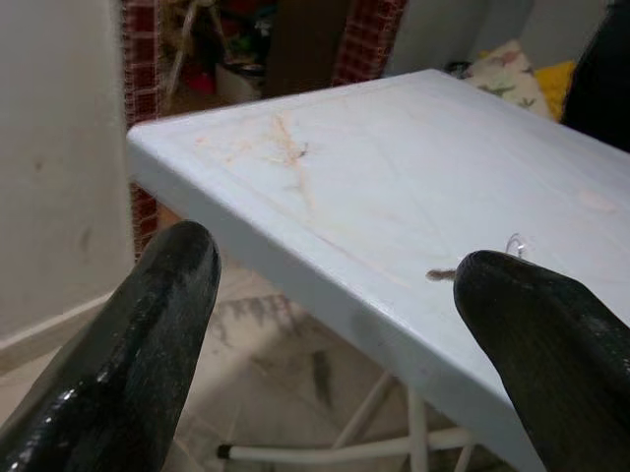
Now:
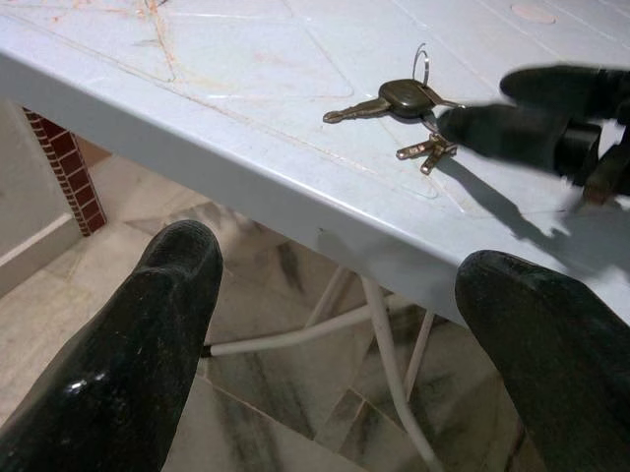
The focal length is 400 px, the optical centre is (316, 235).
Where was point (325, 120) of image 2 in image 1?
[427, 276]
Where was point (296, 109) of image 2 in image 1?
[406, 263]
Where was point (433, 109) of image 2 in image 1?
hidden
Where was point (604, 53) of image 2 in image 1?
out of view
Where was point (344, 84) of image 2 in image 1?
[442, 246]
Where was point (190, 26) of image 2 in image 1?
[322, 177]
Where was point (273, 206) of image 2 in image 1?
[382, 343]
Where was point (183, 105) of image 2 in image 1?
[320, 245]
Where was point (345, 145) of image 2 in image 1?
[445, 301]
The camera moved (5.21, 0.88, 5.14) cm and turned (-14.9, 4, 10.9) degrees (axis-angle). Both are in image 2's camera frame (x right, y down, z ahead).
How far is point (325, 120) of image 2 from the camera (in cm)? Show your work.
Match in image 1: (427, 276)
Lens distortion: small
With the camera's turn undone = (427, 276) rotated by (14.9, -4, -10.9) degrees = (395, 153)
Disparity in x = 395 - 325 = 70 px
Pixels from centre = 395 - 316 = 79 px
Depth = (focal length · move right - pixels from centre · move ahead) / disparity = (400 · 5.21 - 79 · 5.14) / 70 = (2084 - 406.06) / 70 = 1677.94 / 70 = 24.0 cm
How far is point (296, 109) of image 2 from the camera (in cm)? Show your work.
Match in image 1: (406, 263)
Lens distortion: small
With the camera's turn undone = (406, 263) rotated by (14.9, -4, -10.9) degrees = (372, 144)
Disparity in x = 372 - 296 = 76 px
Pixels from centre = 372 - 316 = 56 px
Depth = (focal length · move right - pixels from centre · move ahead) / disparity = (400 · 5.21 - 56 · 5.14) / 76 = (2084 - 287.84) / 76 = 1796.16 / 76 = 23.6 cm
